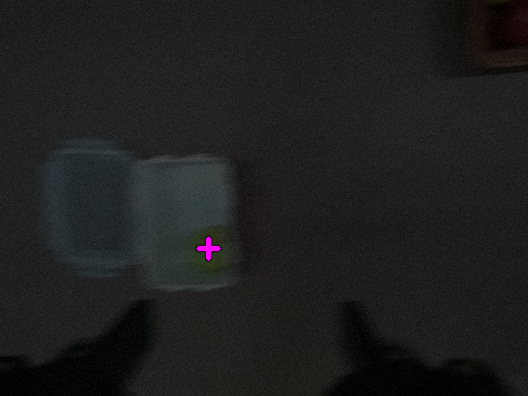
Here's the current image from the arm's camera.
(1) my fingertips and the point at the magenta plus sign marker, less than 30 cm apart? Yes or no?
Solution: no
